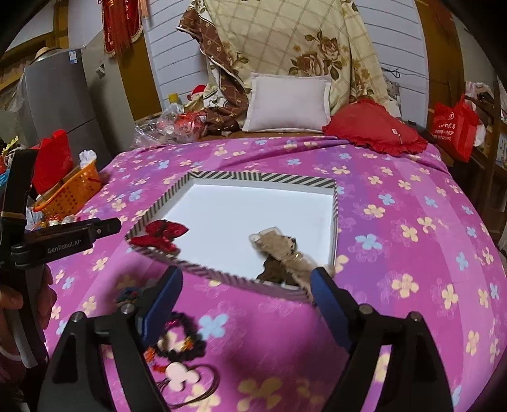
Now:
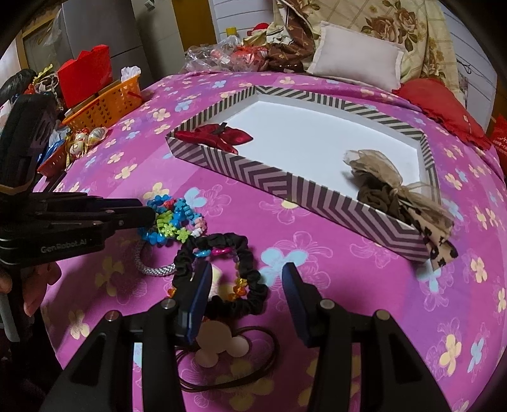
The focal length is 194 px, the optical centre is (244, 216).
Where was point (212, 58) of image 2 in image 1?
[157, 130]
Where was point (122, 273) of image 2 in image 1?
hidden
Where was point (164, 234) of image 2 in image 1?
hidden
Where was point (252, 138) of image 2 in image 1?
[188, 230]
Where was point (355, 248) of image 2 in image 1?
[263, 306]
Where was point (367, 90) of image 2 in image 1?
[290, 144]
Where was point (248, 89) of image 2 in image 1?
[183, 176]
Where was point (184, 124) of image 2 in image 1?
[136, 225]
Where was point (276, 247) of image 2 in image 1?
[207, 314]
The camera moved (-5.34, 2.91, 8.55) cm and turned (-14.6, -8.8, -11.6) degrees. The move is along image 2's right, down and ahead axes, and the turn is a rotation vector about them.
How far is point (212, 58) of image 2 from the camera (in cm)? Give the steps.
Match in image 1: (157, 130)
Lens distortion: too large to triangulate
Depth: about 73.0 cm
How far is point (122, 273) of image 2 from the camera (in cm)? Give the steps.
Match in image 1: hidden, so can't triangulate
Depth: about 15.5 cm
